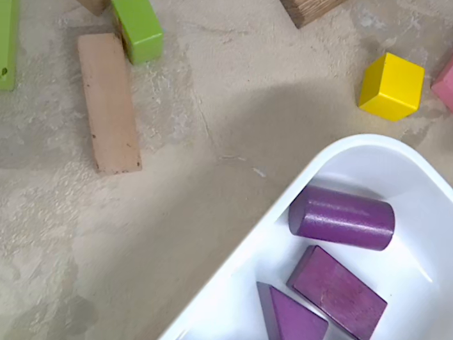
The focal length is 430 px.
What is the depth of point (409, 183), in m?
0.25
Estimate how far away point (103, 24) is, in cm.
25.6
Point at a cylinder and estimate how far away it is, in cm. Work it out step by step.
Position in the image: (333, 216)
Endpoints: (337, 242), (346, 193)
Span in pixels = sqrt((346 - 337)^2 + (242 - 193)^2) = 50 px
True span ≈ 2.8 cm
Depth = focal length * true span / span in pixels = 430 * 2.8 / 50 = 24.1 cm
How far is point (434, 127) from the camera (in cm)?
31.4
